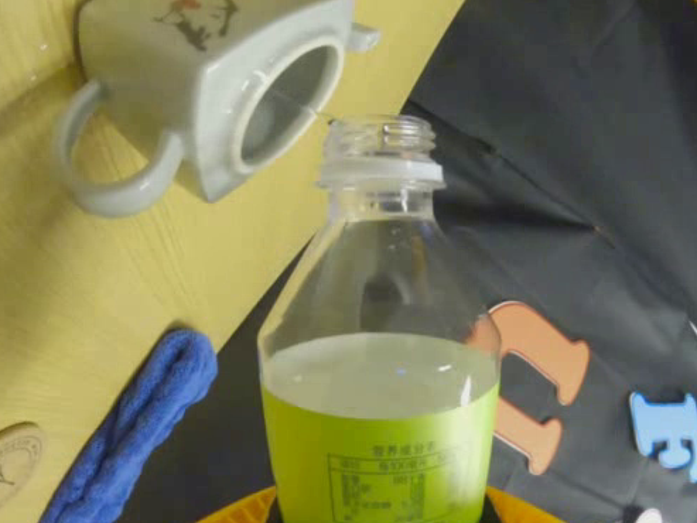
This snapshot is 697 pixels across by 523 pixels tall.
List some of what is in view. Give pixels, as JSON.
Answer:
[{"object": "teapot", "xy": [211, 92]}, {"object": "water bottle", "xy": [379, 438]}]

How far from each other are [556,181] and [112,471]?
0.821 metres

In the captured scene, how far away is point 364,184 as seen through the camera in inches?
4.20

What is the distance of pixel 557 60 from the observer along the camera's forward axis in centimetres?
61.7

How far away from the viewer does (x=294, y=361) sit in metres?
0.099

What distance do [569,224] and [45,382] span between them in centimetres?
80.6

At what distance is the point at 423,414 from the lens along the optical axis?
0.091 metres

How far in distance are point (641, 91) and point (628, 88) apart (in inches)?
0.89

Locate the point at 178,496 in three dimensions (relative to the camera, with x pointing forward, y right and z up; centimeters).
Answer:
(49.6, -22.6, -33.1)

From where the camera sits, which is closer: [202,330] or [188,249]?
[188,249]

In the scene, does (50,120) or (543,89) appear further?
(543,89)

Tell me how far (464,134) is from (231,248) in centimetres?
55.5

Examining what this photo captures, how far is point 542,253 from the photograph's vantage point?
2.518ft

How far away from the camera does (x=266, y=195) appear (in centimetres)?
38.4

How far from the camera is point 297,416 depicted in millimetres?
95

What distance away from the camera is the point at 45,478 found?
0.261 m

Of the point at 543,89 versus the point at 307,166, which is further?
the point at 543,89

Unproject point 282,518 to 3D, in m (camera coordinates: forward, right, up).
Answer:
(0.108, -0.020, -0.079)
